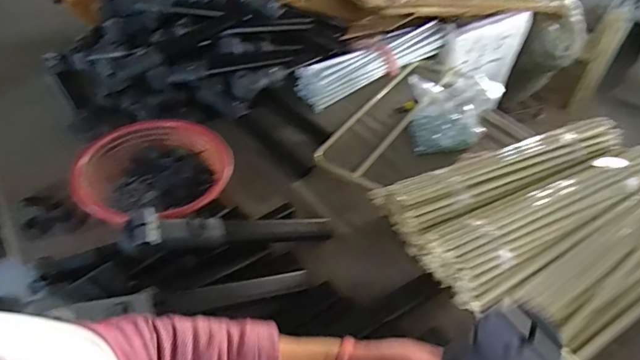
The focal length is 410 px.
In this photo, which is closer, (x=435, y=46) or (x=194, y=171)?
(x=194, y=171)

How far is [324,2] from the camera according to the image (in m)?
1.48

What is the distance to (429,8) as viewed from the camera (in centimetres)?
150.1

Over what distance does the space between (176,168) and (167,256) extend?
28.8 centimetres

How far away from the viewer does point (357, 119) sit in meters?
1.21

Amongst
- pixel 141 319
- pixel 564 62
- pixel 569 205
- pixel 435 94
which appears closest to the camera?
pixel 141 319

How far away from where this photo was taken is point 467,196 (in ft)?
2.87

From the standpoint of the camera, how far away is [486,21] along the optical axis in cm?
155.1

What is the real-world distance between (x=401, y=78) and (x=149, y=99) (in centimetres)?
78.2

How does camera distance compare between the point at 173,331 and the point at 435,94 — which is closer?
the point at 173,331

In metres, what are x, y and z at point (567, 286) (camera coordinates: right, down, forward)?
(0.462, 0.199, 0.769)

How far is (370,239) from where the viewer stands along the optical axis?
0.88 metres

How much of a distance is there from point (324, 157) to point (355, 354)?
28.11 inches

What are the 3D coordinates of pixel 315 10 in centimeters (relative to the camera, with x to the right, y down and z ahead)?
(-1.5, -59.6, 148.9)

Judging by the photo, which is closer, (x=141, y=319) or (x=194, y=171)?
(x=141, y=319)

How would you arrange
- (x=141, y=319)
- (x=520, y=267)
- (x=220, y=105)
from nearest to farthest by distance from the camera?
1. (x=141, y=319)
2. (x=520, y=267)
3. (x=220, y=105)

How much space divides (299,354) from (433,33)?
1.37 metres

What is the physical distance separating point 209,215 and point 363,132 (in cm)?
53.7

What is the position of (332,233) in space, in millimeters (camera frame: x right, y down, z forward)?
(26, 113, 869)

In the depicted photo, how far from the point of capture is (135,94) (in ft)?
3.57

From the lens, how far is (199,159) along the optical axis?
969mm

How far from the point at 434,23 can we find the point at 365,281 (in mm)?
1094

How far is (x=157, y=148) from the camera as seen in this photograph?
36.84 inches
